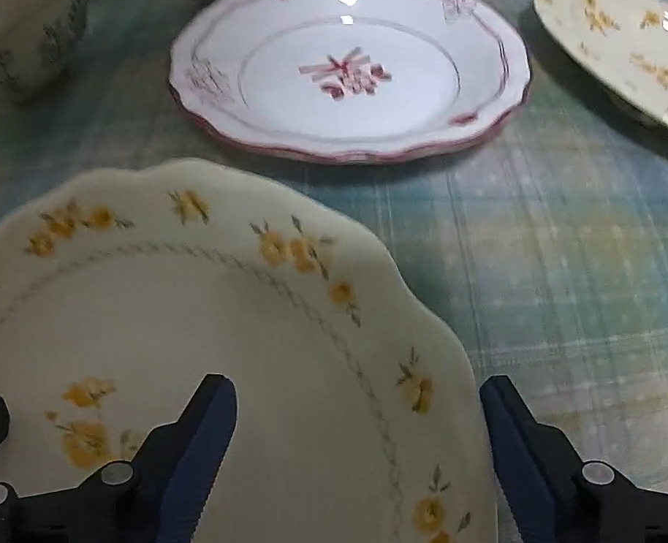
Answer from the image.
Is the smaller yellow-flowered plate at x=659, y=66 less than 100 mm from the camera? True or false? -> False
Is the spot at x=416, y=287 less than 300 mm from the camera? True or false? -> True
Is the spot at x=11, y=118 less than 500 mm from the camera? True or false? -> True
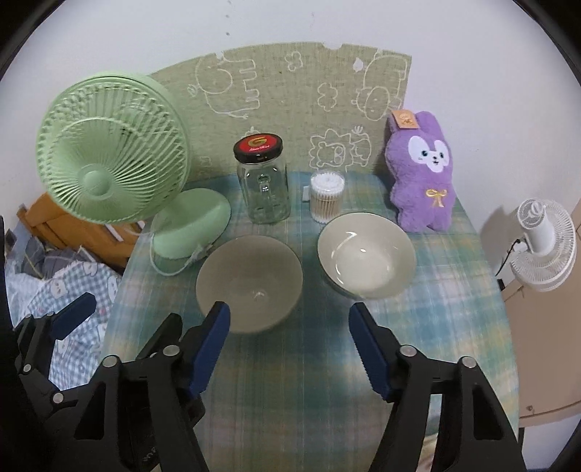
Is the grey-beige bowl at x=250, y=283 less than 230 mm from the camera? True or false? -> False
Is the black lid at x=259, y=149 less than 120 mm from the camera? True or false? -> False
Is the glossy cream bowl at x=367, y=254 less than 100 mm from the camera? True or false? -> False
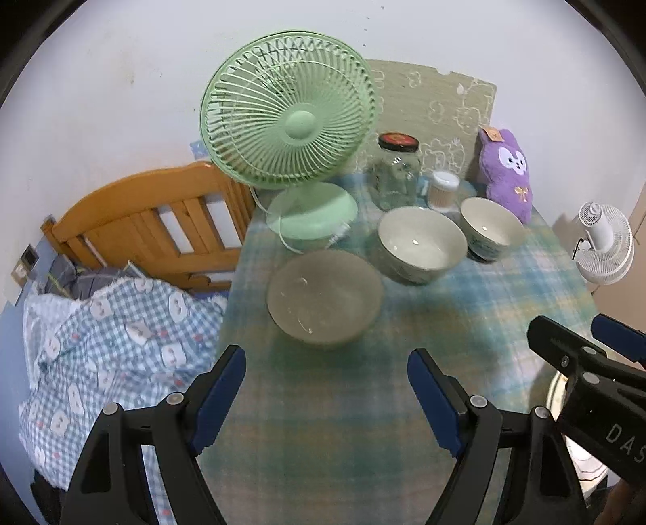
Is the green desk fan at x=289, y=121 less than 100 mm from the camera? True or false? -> False
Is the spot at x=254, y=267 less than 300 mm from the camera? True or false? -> False
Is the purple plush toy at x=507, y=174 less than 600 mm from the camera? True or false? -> True
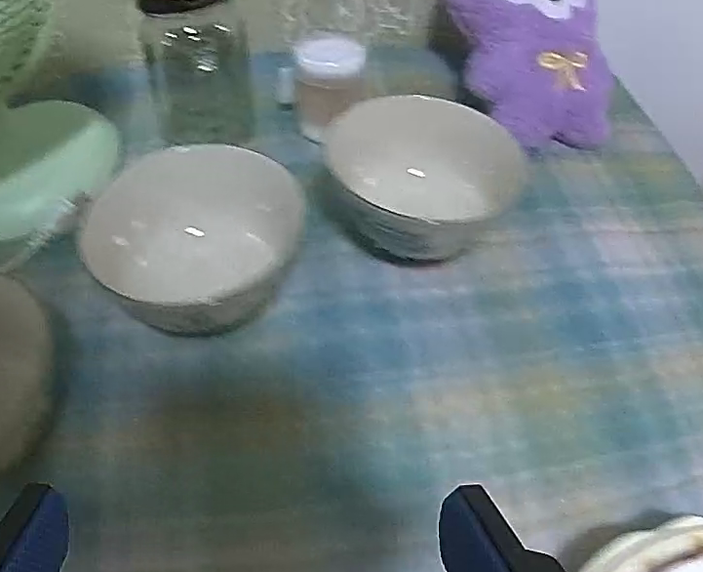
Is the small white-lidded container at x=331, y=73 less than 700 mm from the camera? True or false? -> True
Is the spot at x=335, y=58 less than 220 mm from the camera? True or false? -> False
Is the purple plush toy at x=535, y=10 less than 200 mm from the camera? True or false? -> False
